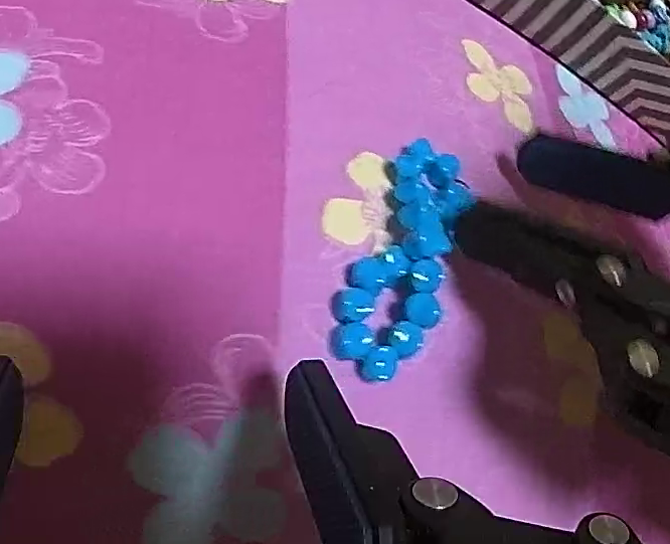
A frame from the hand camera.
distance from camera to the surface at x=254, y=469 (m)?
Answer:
0.138m
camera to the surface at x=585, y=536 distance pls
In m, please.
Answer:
0.079m
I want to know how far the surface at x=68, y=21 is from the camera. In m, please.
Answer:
0.156m
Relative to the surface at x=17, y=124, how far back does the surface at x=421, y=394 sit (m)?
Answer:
0.026m
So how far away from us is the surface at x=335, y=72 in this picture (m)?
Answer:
0.193m
